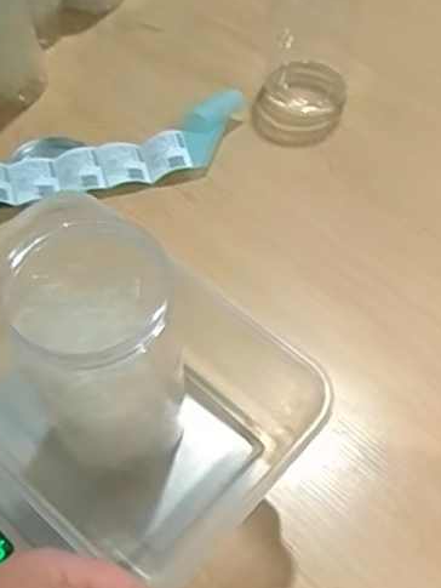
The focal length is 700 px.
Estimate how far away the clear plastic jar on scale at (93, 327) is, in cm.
46.4
